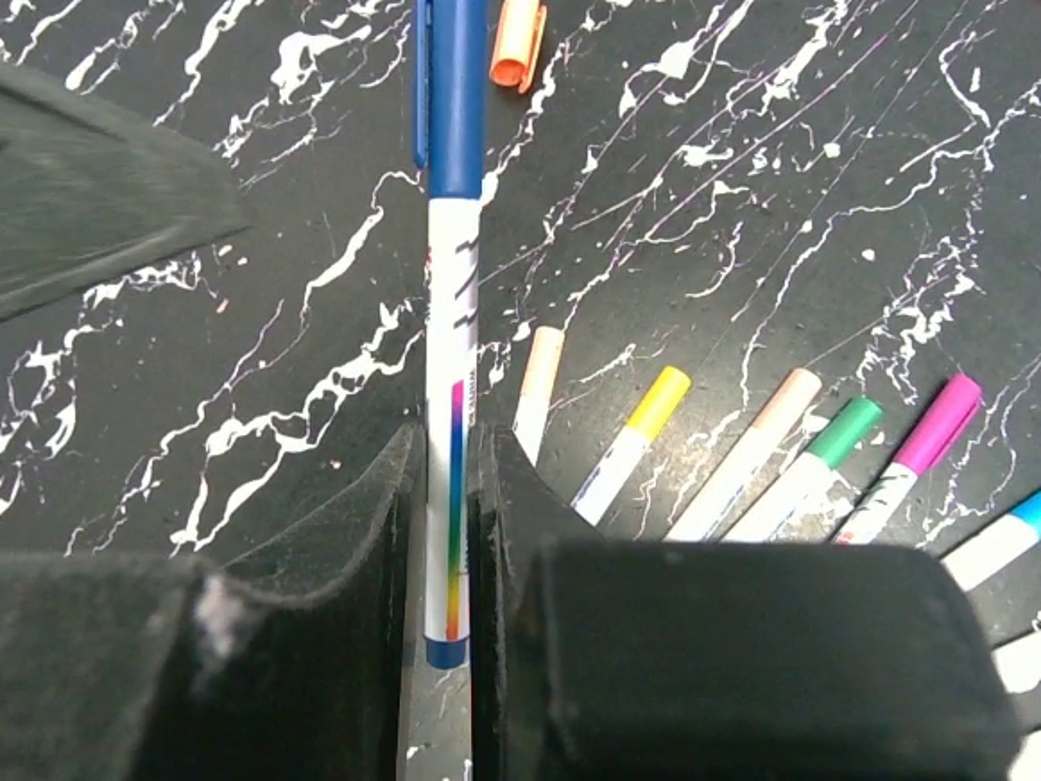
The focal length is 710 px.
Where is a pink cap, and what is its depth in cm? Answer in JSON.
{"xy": [957, 403], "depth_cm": 26.1}
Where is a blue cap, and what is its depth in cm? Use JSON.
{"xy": [450, 68], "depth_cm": 13.1}
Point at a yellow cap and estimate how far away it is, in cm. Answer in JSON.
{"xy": [671, 386], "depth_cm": 28.4}
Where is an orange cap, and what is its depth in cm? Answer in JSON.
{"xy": [522, 11], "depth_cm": 31.5}
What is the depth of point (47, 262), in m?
0.105
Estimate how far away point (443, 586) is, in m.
0.148
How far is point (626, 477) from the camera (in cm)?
28.2
